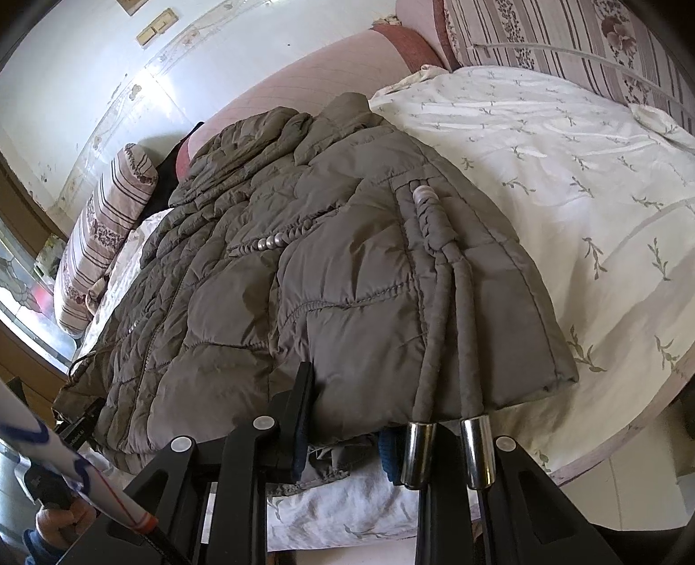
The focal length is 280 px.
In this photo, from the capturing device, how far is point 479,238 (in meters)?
0.108

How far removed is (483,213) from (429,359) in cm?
7.7

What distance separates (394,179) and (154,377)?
22.5 cm

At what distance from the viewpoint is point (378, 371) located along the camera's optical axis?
0.308ft

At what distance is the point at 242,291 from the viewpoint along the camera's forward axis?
171 mm

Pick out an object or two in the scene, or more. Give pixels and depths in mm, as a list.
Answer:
- jacket (322, 269): 140 mm

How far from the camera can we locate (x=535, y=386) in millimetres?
64

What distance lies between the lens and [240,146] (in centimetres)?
38.5

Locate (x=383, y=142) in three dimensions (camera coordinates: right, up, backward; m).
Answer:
(0.032, 0.125, -0.219)

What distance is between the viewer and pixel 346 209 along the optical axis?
0.544 ft

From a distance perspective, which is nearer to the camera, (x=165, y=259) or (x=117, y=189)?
(x=165, y=259)

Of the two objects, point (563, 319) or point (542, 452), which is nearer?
point (542, 452)

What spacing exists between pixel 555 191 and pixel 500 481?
0.580 feet

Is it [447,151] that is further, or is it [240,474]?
[447,151]

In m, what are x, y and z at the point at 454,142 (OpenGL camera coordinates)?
(0.112, 0.146, -0.242)

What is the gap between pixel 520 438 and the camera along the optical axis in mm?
75

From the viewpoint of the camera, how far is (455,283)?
9.9 cm

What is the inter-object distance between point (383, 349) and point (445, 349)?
0.023 meters
